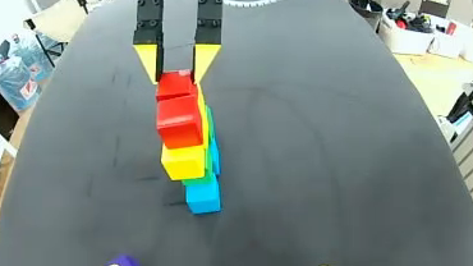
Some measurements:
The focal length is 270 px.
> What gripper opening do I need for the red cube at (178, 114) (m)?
0.035 m
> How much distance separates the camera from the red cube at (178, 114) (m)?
0.201 m
